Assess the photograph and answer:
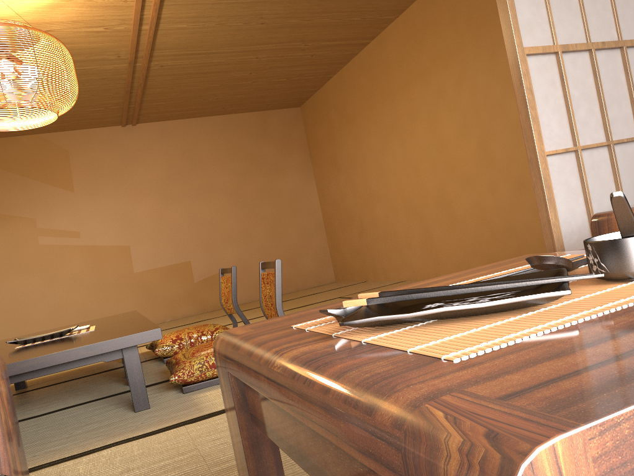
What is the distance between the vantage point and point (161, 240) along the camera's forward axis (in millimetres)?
6915

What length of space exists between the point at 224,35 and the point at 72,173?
2963 mm

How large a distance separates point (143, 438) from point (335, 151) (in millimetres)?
5310

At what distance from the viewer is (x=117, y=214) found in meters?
6.75

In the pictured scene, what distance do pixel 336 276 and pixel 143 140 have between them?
3.09m

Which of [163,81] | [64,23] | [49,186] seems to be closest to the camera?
[64,23]

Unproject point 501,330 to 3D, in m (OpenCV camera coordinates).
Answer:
(0.12, 0.06, 0.37)

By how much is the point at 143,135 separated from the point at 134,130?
0.13 metres

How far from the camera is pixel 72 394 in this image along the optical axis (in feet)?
10.5

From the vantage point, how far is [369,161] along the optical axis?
6179mm

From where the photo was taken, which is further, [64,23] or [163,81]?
[163,81]

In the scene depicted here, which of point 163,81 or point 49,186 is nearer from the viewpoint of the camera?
point 163,81

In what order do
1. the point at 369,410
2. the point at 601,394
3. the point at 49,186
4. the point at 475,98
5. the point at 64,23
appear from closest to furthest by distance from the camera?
the point at 601,394 < the point at 369,410 < the point at 64,23 < the point at 475,98 < the point at 49,186

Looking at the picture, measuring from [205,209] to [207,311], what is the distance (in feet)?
4.31

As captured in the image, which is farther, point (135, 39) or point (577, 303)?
point (135, 39)

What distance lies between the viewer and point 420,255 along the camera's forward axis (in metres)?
5.56

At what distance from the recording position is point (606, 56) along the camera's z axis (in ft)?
10.7

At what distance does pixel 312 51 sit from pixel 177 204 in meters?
2.66

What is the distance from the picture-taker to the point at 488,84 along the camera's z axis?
4.24m

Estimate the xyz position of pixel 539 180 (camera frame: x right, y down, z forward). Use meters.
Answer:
(0.63, -0.16, 1.55)

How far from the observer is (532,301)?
40 cm

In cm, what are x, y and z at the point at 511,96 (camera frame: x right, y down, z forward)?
(142, -103, 404)

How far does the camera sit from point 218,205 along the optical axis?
721 cm
